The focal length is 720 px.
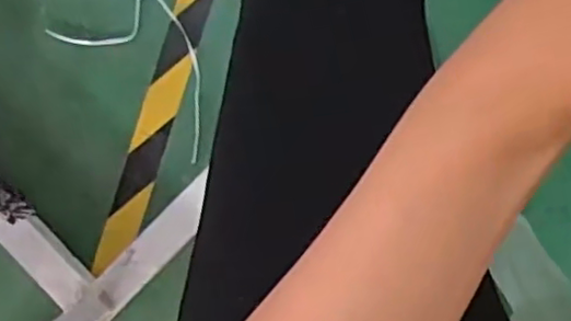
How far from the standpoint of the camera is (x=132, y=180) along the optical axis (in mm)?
873

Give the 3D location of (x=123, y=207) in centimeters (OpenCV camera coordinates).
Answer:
(-19.5, 5.7, 86.6)

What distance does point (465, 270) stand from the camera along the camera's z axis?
0.22 metres

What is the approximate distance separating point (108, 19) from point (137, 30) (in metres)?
0.04

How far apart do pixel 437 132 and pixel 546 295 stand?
1.293 ft

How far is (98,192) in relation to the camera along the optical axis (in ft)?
2.88

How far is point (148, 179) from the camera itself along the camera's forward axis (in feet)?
2.87

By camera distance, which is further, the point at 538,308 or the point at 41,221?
the point at 41,221

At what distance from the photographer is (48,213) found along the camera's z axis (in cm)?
88.1

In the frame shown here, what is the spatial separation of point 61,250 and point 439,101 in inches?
29.19

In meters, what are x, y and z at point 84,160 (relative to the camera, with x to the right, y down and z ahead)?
(-0.243, 0.000, 0.873)

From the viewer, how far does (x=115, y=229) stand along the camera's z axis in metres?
0.88

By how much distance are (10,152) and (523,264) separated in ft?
1.97

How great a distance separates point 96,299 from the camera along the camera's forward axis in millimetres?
874

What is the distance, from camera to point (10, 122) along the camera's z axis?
34.03 inches

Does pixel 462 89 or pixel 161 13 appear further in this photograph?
pixel 161 13

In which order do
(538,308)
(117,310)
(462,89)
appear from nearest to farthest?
(462,89)
(538,308)
(117,310)

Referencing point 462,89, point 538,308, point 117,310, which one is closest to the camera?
point 462,89

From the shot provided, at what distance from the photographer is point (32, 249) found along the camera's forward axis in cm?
86.0

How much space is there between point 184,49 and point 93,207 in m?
0.22

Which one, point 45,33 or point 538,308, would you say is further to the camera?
point 45,33

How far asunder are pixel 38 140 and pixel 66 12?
0.16 metres

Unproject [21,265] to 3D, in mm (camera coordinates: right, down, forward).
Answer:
(-315, 125, 860)
